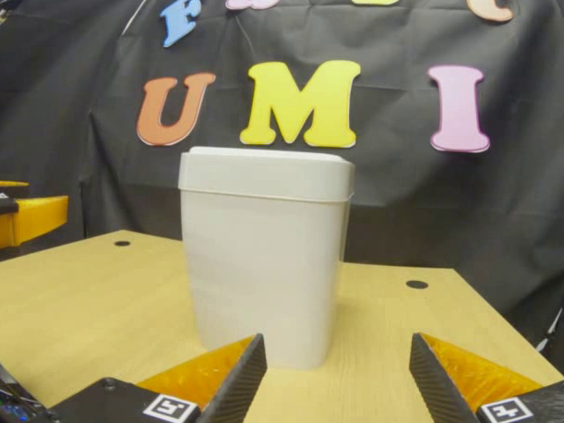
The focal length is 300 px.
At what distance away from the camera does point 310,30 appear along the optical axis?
794mm

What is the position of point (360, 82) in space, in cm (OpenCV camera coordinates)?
(20.9, -42.2, 75.7)

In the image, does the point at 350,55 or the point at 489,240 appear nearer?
the point at 489,240

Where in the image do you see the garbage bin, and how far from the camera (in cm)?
[264,254], 31.4 cm

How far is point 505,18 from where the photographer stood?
0.533m

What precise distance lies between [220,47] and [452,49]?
2.536ft

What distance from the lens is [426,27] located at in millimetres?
669

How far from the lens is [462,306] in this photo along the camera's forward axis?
1.626 feet

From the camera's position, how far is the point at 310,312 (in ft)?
1.053

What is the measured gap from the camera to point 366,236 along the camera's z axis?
79.7 centimetres

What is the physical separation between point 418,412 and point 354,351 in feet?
0.512

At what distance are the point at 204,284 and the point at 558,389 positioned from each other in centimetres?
35.4

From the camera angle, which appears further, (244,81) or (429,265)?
(244,81)

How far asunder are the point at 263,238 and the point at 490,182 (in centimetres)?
67.9

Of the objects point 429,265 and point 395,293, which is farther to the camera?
point 429,265

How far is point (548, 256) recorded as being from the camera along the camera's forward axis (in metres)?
0.579

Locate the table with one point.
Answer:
(387,415)

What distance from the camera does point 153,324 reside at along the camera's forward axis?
421 mm

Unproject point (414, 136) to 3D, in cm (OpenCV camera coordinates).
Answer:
(34.5, -23.2, 71.2)
